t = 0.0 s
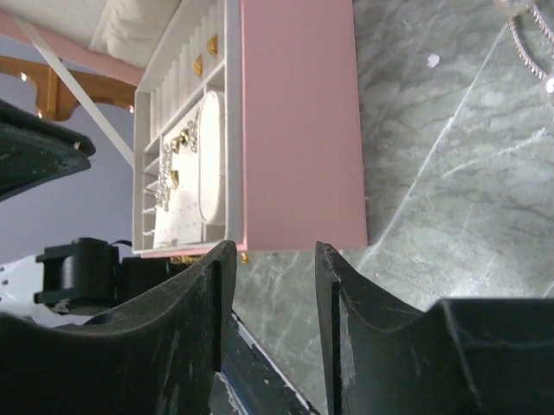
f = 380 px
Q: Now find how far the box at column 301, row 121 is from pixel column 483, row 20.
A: approx 94 millimetres
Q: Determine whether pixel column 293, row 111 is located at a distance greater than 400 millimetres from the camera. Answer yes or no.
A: no
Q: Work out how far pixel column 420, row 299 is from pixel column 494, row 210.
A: Straight line: 57 millimetres.
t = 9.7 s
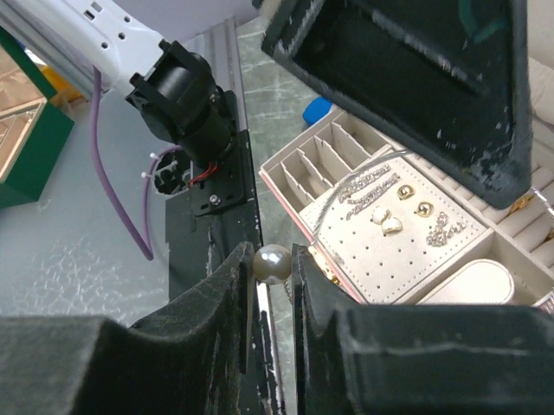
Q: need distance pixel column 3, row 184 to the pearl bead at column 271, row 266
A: Estimated: 614 millimetres.
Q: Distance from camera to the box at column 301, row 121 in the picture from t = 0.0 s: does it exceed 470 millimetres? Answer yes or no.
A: no
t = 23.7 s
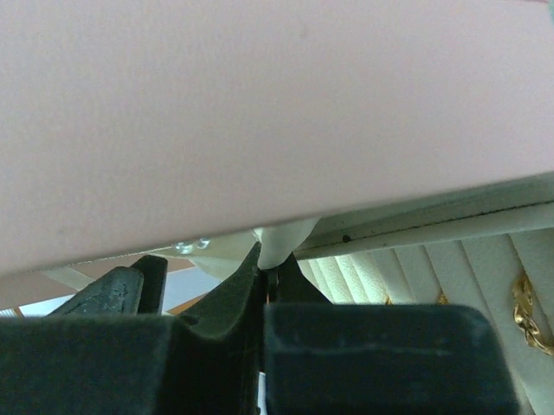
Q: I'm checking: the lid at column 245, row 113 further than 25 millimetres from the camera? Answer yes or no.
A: yes
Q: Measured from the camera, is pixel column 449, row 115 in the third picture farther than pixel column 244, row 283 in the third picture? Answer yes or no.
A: no
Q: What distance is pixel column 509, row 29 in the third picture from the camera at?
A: 62 millimetres.
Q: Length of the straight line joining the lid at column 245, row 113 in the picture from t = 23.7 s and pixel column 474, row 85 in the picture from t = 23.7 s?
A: Around 38 millimetres.
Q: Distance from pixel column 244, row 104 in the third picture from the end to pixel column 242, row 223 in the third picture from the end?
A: Around 58 millimetres, point to point.
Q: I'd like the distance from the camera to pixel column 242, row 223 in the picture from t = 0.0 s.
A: It's roughly 176 millimetres from the lens.
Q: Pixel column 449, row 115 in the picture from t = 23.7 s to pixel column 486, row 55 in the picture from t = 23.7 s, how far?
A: I'd say 12 millimetres.
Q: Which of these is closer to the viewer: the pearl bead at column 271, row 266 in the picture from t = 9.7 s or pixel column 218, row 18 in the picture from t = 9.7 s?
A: the pearl bead at column 271, row 266 in the picture from t = 9.7 s
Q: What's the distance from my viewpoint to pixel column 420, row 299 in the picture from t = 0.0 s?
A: Looks like 182 millimetres.
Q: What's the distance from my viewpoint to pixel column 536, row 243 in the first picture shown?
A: The camera is 138 millimetres from pixel column 536, row 243 in the first picture shown.
